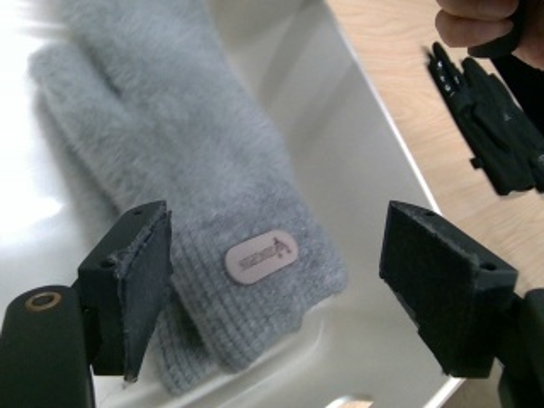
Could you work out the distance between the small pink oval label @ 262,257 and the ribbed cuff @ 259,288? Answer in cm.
1.2 cm
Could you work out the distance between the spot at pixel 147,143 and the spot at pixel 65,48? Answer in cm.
6.7 cm
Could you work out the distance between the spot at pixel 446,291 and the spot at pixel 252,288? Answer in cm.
8.3 cm
